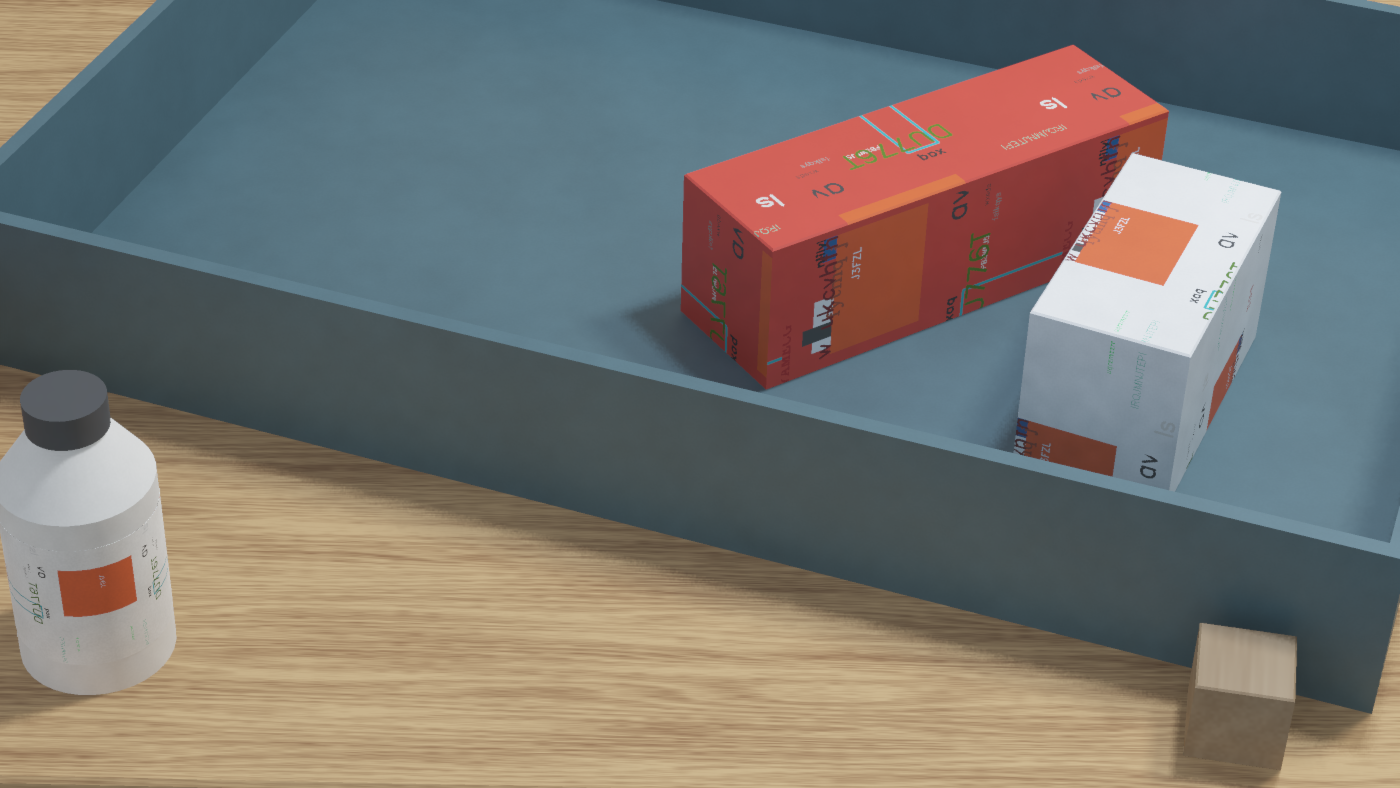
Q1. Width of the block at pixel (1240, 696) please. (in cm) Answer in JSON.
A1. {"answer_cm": 3.7}

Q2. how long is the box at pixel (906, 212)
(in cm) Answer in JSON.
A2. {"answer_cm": 22.7}

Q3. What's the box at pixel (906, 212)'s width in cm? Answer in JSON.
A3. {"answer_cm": 9.6}

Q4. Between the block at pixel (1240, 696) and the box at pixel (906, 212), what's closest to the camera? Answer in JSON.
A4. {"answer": "block"}

